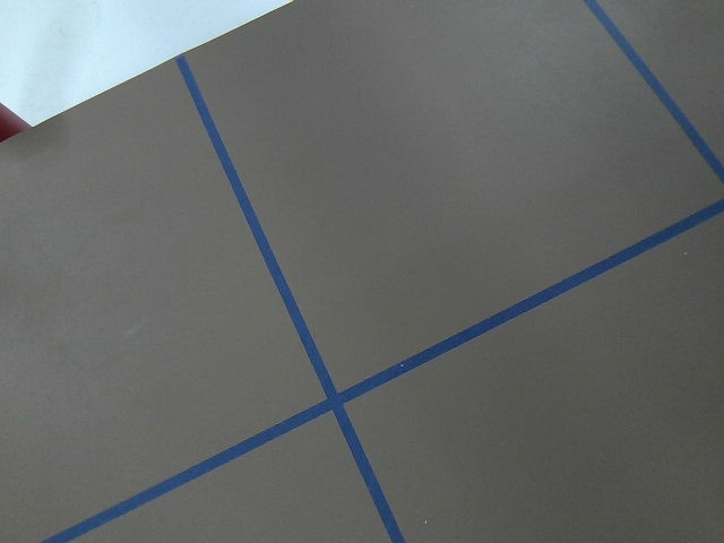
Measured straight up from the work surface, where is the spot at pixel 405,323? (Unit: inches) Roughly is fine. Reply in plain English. It's 0in up.
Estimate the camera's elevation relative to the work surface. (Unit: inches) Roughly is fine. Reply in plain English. It's 18in up.
